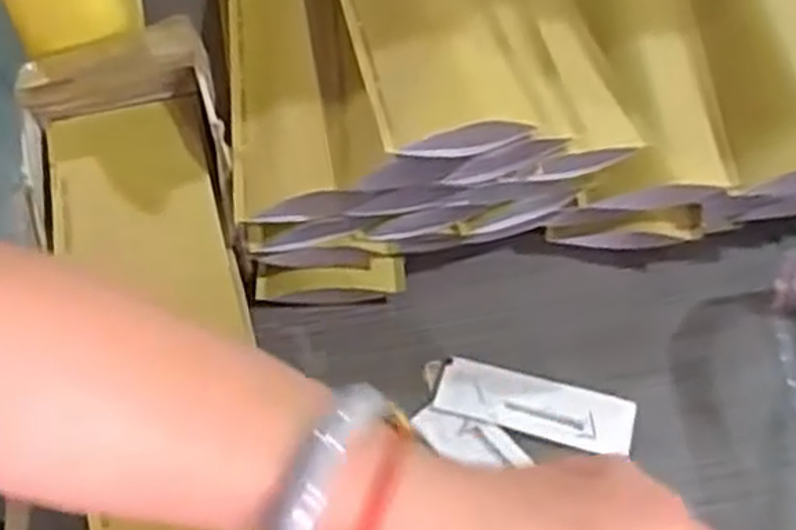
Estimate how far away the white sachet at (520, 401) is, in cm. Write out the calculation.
Edge pixels: (431, 382), (633, 433)
Actual size ≈ 10.0 cm
Apparent size = √((633 - 431)² + (433 - 382)²) = 208 px
Focal length ≈ 900 px
Depth = focal length × actual size / apparent size = 900 × 10.0 / 208 = 43.3 cm
